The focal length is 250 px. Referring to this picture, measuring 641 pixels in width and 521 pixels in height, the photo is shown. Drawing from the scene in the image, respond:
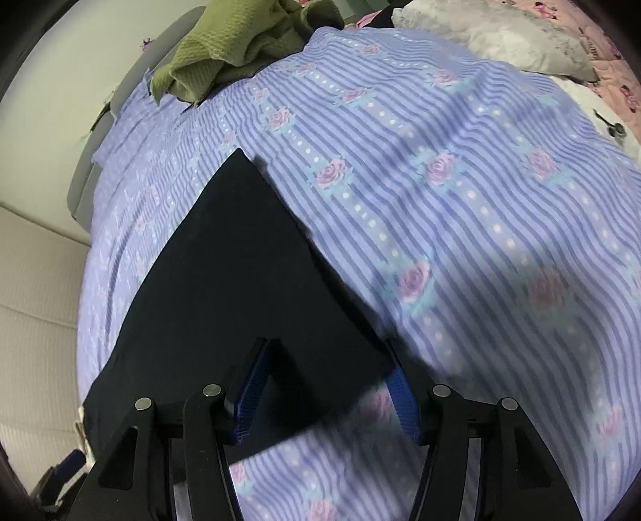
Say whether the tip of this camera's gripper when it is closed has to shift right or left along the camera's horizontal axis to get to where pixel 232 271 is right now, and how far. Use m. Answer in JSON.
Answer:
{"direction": "left", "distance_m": 0.057}

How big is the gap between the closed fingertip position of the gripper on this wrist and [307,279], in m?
0.037

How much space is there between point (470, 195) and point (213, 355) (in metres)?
0.170

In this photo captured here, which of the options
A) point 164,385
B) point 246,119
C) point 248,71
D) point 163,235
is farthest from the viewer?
point 248,71

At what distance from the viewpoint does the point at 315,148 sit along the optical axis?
0.145m

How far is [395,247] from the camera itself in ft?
0.349

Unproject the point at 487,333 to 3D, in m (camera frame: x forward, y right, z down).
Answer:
(0.077, 0.062, 0.022)

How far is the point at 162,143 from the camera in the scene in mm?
408

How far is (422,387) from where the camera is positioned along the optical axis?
0.073m

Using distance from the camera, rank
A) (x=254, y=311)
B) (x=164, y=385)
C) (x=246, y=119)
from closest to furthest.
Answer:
(x=254, y=311), (x=164, y=385), (x=246, y=119)

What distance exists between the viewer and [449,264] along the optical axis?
0.092 meters

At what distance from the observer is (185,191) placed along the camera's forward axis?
0.736 ft

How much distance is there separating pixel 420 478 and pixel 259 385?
81mm

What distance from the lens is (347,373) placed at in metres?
0.098

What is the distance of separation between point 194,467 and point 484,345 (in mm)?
102

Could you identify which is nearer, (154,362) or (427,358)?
(427,358)

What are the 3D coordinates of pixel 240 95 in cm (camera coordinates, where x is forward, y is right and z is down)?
(24.3, -10.6, -23.1)

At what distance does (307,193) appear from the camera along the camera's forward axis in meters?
0.140

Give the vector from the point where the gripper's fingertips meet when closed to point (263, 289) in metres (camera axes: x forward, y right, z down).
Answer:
(0.003, -0.034, -0.029)

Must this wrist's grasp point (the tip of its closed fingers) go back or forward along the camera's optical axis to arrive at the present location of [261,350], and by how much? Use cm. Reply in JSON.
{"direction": "back", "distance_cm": 2.6}

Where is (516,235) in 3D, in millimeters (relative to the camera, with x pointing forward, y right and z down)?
(79, 80, -17)

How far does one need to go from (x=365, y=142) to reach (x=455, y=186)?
0.192 ft

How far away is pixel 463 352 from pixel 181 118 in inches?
25.31

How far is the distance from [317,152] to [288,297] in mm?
92

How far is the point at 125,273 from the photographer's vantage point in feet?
0.970

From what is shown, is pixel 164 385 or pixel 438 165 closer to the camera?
pixel 438 165

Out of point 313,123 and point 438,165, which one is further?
point 313,123
